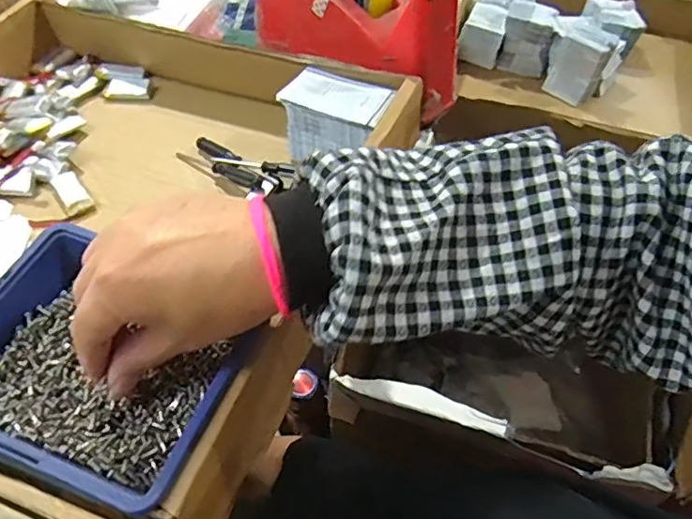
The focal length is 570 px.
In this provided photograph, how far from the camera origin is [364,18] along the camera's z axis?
445 millimetres

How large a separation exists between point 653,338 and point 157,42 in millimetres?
439

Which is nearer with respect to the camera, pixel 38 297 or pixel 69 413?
pixel 69 413

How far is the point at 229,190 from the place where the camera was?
1.403 feet

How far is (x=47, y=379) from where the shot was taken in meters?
0.29

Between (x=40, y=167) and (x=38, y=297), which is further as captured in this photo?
(x=40, y=167)

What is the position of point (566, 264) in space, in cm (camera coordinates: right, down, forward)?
(9.2, 0.2, 24.2)

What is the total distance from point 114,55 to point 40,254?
0.29 metres

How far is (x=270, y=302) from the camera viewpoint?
0.24 metres

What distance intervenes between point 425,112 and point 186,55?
8.25 inches

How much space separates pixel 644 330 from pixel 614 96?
60.7 cm

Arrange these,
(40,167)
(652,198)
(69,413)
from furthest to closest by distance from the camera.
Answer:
(40,167) → (69,413) → (652,198)

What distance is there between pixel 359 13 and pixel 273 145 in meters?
0.12

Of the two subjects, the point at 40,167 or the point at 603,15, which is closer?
the point at 40,167

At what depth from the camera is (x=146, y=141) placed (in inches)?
18.26

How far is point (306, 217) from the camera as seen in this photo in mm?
246

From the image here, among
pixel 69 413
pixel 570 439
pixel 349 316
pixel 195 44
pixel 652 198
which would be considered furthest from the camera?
pixel 570 439

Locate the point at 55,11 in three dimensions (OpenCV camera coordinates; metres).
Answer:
(-0.265, -0.226, 0.519)

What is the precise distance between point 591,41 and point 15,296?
2.250ft

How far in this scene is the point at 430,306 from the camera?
237 mm

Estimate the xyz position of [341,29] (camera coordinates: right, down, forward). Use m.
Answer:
(-0.004, -0.183, 0.461)

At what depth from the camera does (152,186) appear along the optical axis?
1.435 ft

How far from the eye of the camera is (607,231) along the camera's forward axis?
260 millimetres
